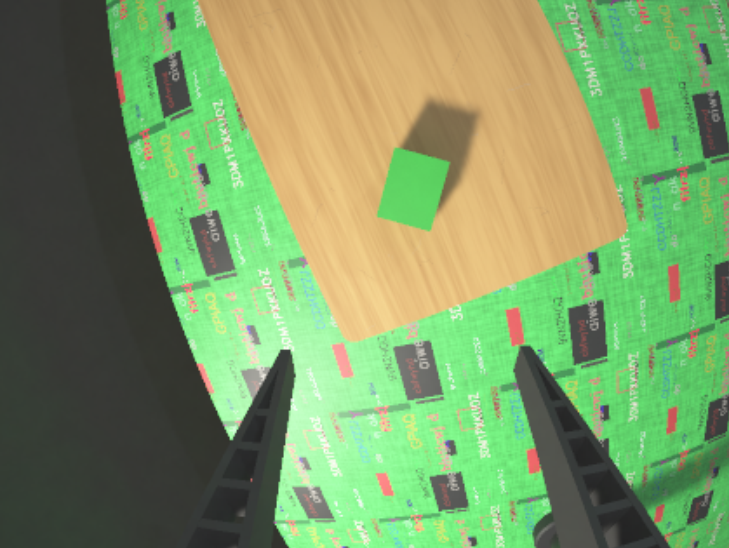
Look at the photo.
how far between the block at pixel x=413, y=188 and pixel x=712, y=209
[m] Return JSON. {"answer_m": 0.296}
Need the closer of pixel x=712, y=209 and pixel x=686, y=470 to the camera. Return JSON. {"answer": "pixel x=712, y=209"}
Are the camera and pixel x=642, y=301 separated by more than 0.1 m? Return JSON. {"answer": true}
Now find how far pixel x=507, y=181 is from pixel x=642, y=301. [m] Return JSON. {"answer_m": 0.180}
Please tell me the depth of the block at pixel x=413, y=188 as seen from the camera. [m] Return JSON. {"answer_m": 0.316}
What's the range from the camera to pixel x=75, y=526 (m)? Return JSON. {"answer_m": 0.413}
